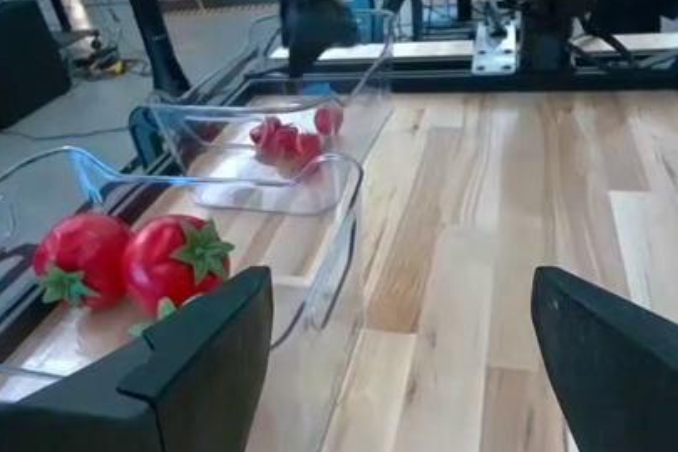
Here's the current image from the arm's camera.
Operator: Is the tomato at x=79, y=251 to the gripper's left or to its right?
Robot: left
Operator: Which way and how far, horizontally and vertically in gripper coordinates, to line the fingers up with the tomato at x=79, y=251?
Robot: left by 19.9 centimeters and down by 10.0 centimeters
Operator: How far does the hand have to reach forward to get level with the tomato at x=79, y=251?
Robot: 23.0 centimeters
